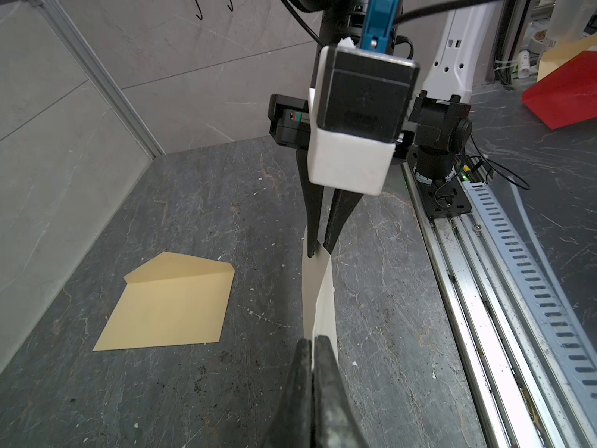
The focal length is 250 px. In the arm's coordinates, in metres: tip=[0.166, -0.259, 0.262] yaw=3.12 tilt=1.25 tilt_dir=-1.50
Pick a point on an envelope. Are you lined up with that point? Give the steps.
Envelope: pixel (171, 307)
Spot straight below the gripper: (371, 430)
Error right in the image ~ -0.306 m
Error up in the image ~ 0.160 m
Image right, in the arm's axes = (cos(yaw), sin(yaw)) = (cos(3.12), sin(3.12)) = (-1.000, 0.022)
Image up, in the arm's axes = (-sin(yaw), cos(yaw)) = (-0.022, -1.000)
Move = error right * image right + error up * image up = -0.306 * (-1.000, 0.022) + 0.160 * (-0.022, -1.000) = (0.302, -0.167) m
New position = tip + move = (0.166, -0.259) + (0.302, -0.167) = (0.468, -0.426) m
Length of the move = sqrt(0.302**2 + (-0.167)**2) = 0.345 m
Lined up (within 0.02 m)? 0.345 >= 0.02, so no
